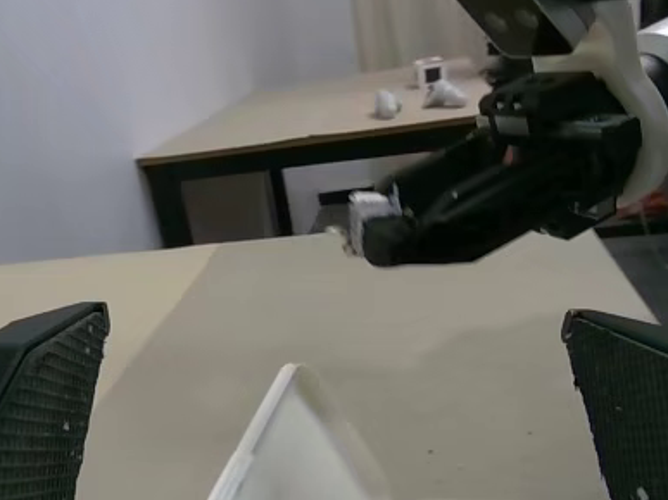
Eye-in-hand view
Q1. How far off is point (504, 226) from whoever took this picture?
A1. 10.3 in.

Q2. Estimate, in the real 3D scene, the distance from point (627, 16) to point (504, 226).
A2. 3.4 in.

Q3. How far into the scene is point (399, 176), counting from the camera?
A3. 11.5 in.

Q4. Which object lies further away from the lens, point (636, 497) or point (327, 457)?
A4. Point (327, 457).

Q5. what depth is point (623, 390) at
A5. 3.5 in.

